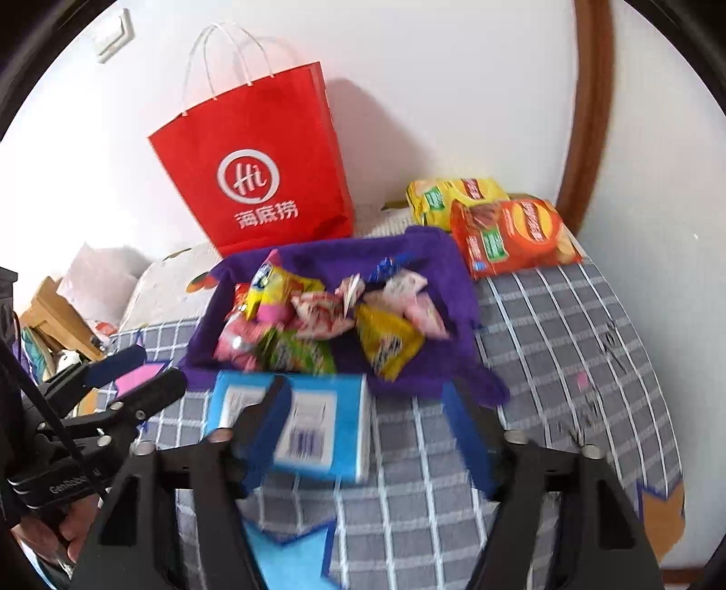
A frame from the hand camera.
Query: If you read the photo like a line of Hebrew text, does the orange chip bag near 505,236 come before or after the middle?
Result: before
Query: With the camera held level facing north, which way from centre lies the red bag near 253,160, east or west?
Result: west
